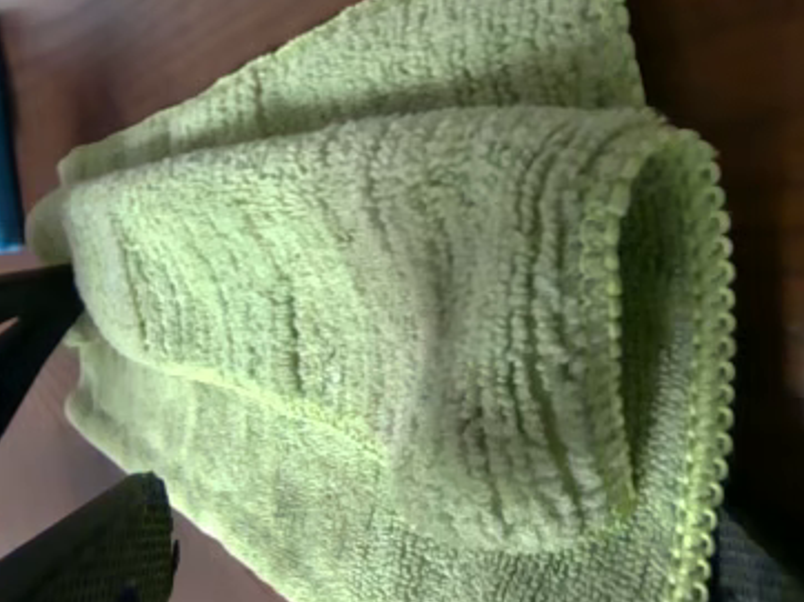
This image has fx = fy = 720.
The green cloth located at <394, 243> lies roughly 39 mm from the fingertips.
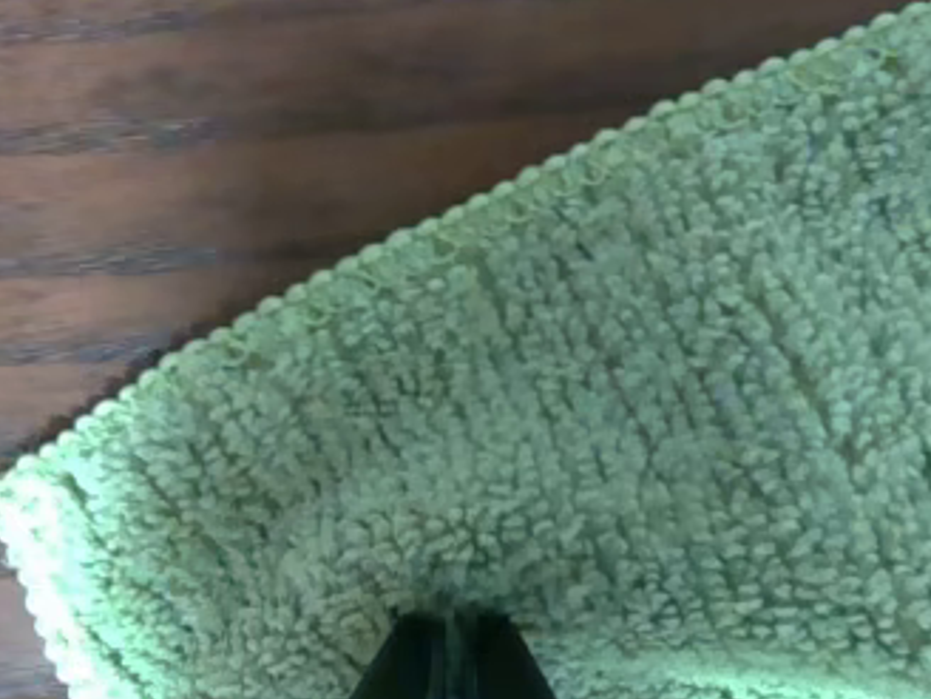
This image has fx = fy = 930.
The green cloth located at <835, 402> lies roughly 47 mm from the fingertips.
